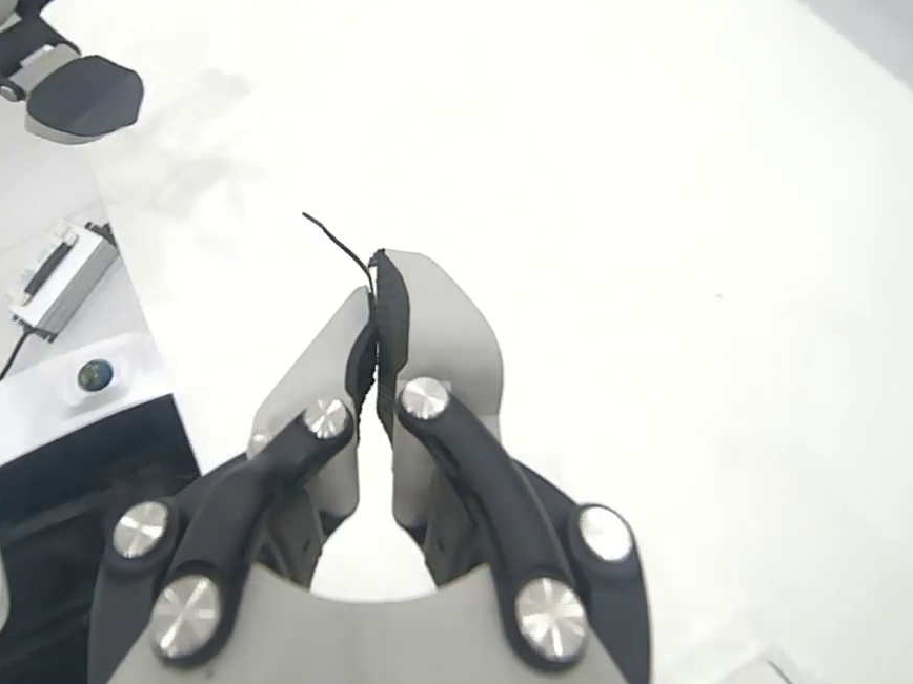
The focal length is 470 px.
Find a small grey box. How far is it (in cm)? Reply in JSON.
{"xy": [55, 281], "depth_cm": 87.3}
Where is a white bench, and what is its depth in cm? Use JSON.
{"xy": [597, 130], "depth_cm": 36.0}
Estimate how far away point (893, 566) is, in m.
0.26
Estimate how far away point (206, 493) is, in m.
0.07
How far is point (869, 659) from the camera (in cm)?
24.9
